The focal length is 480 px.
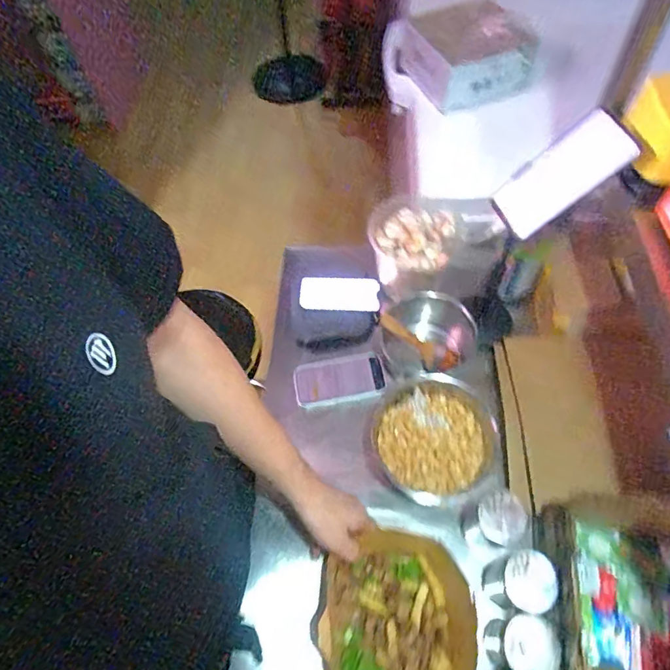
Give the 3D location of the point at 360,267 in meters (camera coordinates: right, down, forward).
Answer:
(0.053, -0.138, 0.982)

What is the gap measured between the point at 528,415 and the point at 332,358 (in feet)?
1.111

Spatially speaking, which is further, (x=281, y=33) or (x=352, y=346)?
(x=281, y=33)

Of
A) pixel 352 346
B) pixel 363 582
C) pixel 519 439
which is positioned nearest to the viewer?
pixel 363 582

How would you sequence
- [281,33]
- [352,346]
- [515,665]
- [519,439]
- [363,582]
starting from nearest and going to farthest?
[515,665]
[363,582]
[519,439]
[352,346]
[281,33]

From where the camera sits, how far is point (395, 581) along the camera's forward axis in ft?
2.101

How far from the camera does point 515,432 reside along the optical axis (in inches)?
29.93

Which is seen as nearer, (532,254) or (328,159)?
(532,254)

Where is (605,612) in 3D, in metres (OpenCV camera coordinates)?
(0.345, 0.354, 0.614)

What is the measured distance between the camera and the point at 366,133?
1015mm

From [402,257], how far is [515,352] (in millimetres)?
255

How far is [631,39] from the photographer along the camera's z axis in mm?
1078

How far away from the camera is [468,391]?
72.1cm

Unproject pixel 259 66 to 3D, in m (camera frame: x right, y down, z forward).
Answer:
(-0.163, -0.580, 1.040)

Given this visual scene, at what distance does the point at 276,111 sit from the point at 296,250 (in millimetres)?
345

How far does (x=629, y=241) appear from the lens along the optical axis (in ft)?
2.218

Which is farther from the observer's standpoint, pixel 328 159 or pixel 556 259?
pixel 328 159

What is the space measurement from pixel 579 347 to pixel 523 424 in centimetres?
15.5

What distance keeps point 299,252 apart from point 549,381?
0.530m

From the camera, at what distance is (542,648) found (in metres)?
0.533

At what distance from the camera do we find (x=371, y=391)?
2.617ft

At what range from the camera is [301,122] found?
3.568 feet

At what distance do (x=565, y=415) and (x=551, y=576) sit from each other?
266 millimetres
